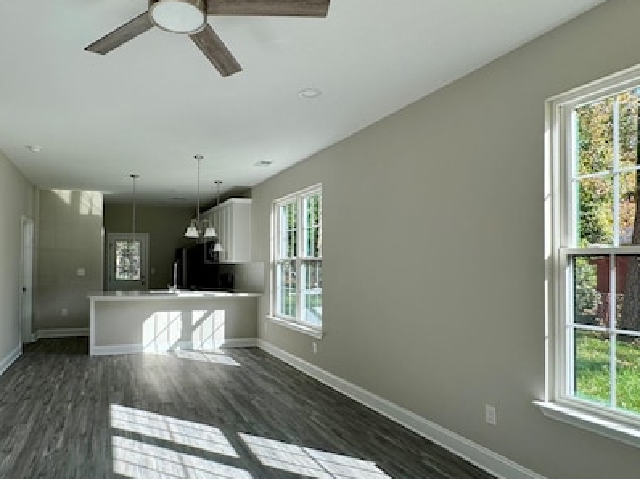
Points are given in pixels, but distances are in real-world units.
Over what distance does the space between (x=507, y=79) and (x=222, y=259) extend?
17.6 ft

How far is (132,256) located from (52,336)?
9.42ft

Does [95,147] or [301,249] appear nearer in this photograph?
[95,147]

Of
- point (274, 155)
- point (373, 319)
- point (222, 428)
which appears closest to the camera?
point (222, 428)

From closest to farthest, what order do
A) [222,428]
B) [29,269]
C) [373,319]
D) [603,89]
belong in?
[603,89]
[222,428]
[373,319]
[29,269]

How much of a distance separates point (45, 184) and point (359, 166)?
534cm

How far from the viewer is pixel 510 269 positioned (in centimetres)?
293

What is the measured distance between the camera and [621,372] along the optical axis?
2465mm

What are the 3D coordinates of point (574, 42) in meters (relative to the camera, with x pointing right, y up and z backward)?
(1.34, 1.06, -2.66)

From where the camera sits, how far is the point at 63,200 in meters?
7.15

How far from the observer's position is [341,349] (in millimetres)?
4626

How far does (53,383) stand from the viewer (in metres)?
4.27

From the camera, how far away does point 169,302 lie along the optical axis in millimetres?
6381

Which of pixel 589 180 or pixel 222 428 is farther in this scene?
pixel 222 428

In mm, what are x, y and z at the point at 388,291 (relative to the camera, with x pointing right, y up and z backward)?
(569, -481, -3998)

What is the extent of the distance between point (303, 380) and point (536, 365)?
9.25 ft

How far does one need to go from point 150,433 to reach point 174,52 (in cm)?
280

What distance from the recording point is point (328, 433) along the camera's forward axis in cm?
341

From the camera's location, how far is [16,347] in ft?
17.6

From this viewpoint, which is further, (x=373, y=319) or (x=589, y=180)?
(x=373, y=319)

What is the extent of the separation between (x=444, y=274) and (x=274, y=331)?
11.5ft

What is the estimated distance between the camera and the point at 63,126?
3.81m

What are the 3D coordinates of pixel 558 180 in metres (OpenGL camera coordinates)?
(1.32, 0.33, -2.75)
